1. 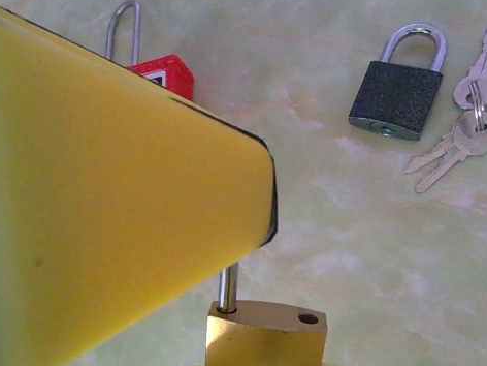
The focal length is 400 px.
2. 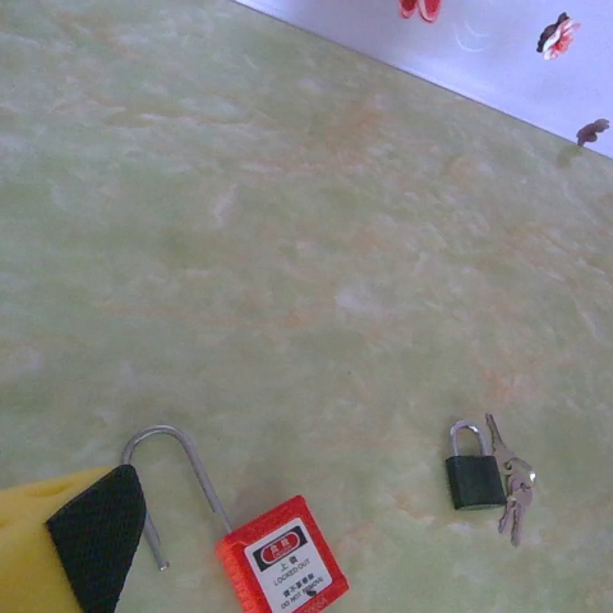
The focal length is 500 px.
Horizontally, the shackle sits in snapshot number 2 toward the left.
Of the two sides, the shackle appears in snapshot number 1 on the right.
